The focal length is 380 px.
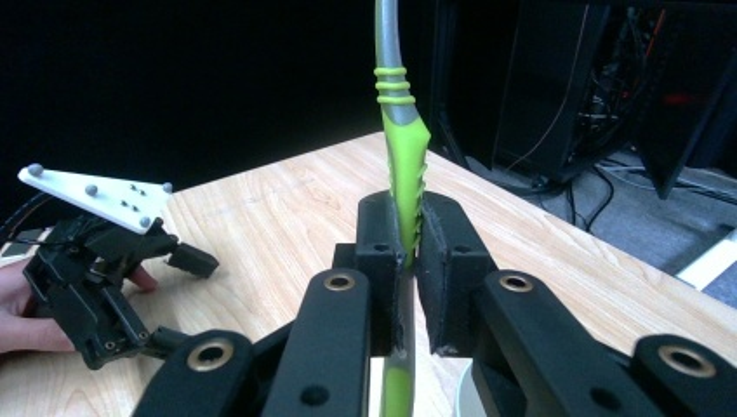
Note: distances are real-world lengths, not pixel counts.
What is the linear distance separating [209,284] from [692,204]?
187.8 centimetres

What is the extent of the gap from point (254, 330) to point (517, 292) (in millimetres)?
290

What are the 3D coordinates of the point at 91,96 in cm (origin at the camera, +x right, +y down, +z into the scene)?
(-42.9, -17.3, 58.1)

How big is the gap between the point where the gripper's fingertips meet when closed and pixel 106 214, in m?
0.21

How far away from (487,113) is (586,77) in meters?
0.35

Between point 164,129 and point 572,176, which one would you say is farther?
point 572,176

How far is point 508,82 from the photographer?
1.42 m

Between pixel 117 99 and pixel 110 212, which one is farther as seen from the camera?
pixel 117 99

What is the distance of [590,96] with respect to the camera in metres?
1.48

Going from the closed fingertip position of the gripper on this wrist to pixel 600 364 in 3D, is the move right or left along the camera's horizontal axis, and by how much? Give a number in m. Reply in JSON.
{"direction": "right", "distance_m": 0.023}

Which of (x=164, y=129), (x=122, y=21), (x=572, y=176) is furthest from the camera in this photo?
(x=572, y=176)

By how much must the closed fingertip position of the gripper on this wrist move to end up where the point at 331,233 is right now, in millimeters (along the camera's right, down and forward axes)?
(-50, 22, 312)

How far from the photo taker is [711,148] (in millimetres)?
1640

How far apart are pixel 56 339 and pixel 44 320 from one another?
18 mm

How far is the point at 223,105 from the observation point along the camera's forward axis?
695 mm

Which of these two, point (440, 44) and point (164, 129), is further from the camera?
point (440, 44)

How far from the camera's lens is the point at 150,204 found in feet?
0.88

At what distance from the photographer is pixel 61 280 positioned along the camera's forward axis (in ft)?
0.80

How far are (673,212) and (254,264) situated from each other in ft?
5.65

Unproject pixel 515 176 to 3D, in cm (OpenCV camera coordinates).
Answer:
(65.8, -14.2, 168.4)

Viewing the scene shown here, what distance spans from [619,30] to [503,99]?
544 mm

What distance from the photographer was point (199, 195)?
49.8 centimetres

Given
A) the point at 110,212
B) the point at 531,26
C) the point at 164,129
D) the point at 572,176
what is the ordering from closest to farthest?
1. the point at 110,212
2. the point at 164,129
3. the point at 531,26
4. the point at 572,176

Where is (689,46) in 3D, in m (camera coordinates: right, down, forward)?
(1.168, -0.590, 1.366)

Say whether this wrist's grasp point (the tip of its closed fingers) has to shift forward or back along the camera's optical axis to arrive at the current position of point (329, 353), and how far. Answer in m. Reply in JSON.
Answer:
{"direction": "back", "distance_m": 0.058}

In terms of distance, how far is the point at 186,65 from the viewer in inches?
25.09

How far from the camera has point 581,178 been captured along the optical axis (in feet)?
5.64
